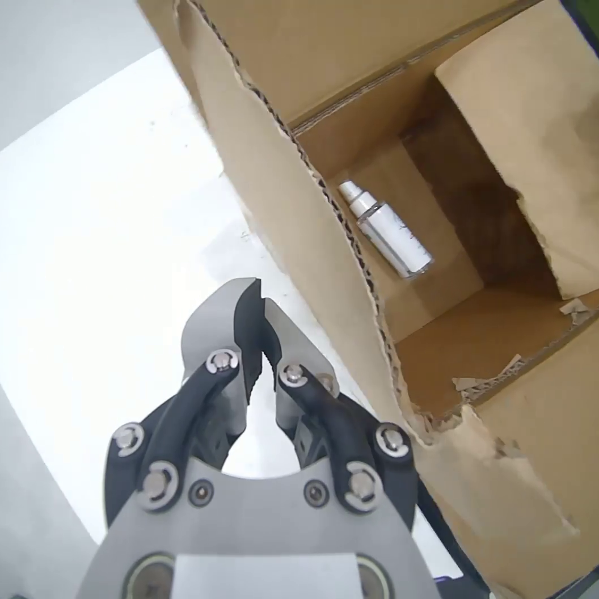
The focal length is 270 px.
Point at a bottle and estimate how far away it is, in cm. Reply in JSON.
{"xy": [378, 223], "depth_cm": 30.3}
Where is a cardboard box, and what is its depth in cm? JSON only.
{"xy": [474, 115], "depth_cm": 20.5}
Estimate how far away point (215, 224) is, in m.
0.353
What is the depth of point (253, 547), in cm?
5.4
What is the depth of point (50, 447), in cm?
36.8
